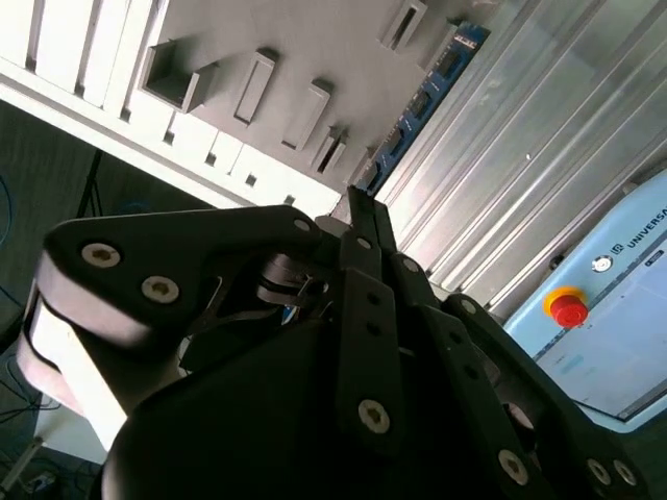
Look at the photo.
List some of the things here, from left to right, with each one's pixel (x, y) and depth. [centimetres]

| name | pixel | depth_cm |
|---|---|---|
| gray rectangular bracket | [161, 78] | 31.2 |
| gray rectangular bracket | [254, 82] | 31.6 |
| gray rectangular bracket | [316, 98] | 32.0 |
| gray rectangular bracket | [332, 147] | 33.7 |
| gray metal board | [337, 43] | 30.7 |
| gray rectangular bracket | [403, 22] | 28.0 |
| gray rectangular bracket | [439, 48] | 28.8 |
| gray metal board | [562, 106] | 32.7 |

